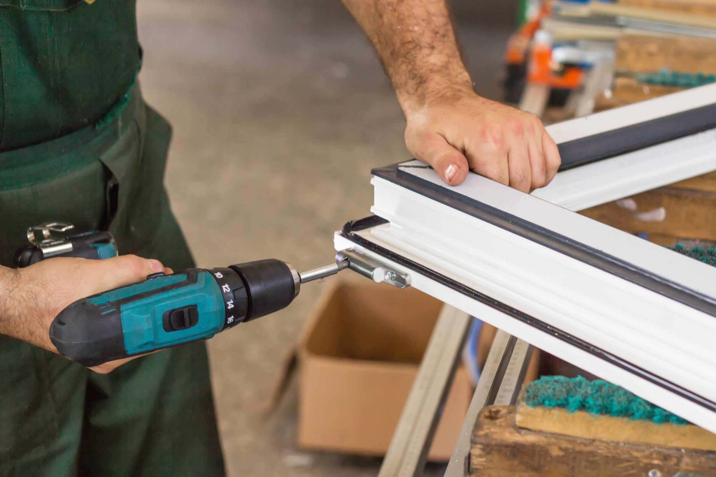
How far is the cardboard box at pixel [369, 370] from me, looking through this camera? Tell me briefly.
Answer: Estimated at 6.4 feet.
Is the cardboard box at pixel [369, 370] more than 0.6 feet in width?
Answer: Yep
